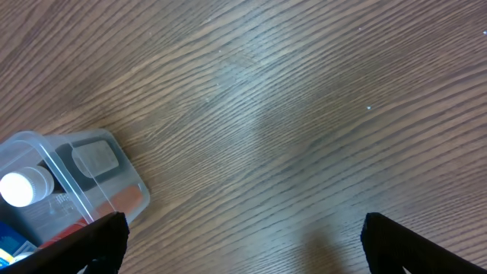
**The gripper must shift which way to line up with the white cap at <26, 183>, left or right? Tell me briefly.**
Measured against the claw, the white cap at <26, 183> lies left.

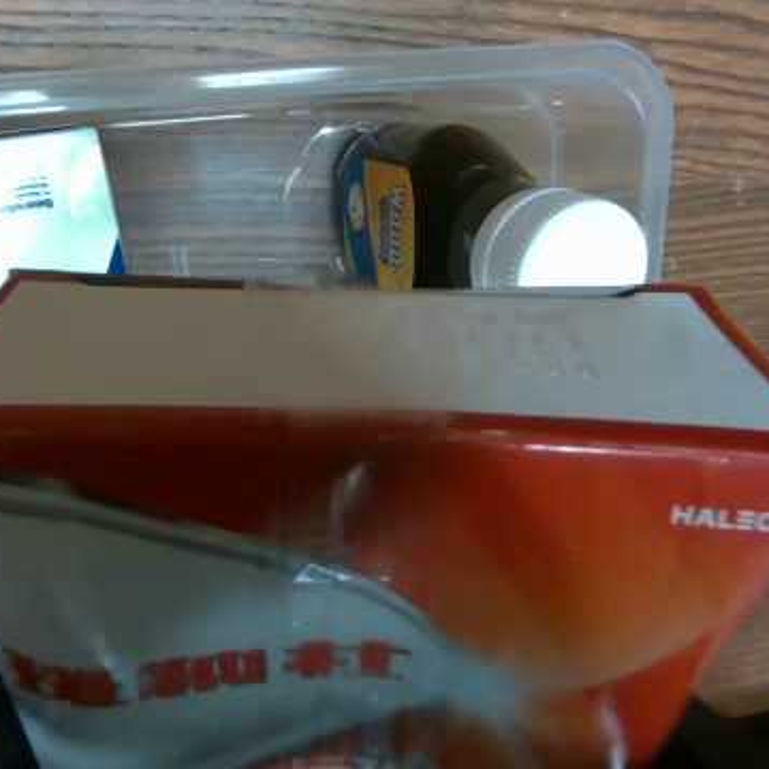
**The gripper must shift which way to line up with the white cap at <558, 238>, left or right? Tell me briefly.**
Measured against the claw, the white cap at <558, 238> lies right.

